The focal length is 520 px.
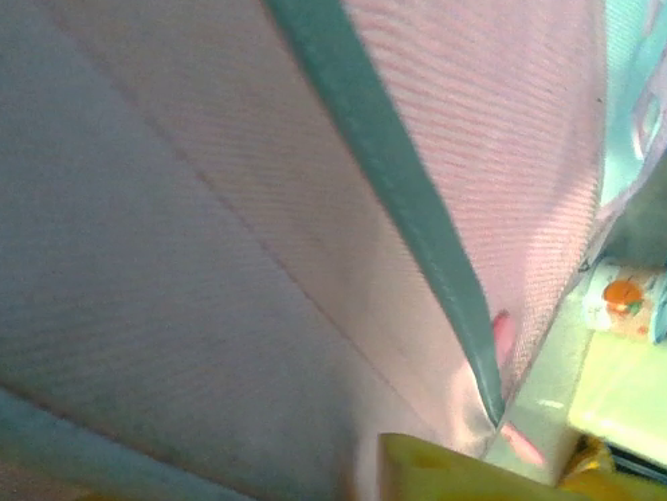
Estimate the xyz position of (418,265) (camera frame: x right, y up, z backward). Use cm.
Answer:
(1.8, -0.3, -11.4)

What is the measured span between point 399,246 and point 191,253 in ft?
0.166

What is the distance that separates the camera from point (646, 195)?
596 mm

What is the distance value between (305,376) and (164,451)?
0.096 feet

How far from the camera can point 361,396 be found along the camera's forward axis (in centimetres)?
10.3

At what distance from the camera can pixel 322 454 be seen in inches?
3.53

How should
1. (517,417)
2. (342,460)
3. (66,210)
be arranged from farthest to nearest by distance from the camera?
(517,417)
(342,460)
(66,210)

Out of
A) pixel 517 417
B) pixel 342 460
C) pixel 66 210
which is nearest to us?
pixel 66 210

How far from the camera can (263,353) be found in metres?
0.081

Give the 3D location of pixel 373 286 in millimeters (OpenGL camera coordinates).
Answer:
(8, -7, -104)

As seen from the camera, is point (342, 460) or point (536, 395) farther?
point (536, 395)

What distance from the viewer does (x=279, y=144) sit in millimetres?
80

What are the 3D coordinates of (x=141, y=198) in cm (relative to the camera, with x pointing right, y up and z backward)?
(-2.4, 0.6, -6.5)

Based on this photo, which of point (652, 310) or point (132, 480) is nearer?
point (132, 480)

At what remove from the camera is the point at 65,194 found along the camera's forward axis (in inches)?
2.33

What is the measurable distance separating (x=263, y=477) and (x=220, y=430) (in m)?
0.010

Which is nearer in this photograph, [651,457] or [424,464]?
[424,464]

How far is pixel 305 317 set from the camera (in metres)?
0.089

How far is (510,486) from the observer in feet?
0.228

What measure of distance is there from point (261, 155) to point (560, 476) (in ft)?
1.925

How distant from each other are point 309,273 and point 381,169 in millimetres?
25

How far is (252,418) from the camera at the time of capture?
0.077 metres

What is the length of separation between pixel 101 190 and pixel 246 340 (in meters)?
0.030
